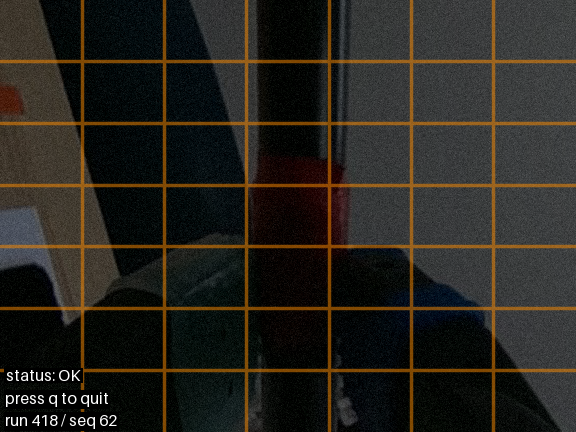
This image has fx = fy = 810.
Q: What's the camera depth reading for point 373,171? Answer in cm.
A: about 165.6 centimeters
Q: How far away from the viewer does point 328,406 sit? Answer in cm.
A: about 12.9 centimeters
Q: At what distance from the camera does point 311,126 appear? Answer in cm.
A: about 11.4 centimeters
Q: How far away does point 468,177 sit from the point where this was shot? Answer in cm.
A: about 166.7 centimeters
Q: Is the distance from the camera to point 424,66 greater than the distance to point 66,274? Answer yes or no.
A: yes
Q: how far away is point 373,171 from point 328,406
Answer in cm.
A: about 154.1 centimeters
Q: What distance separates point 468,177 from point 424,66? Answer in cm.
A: about 28.6 centimeters
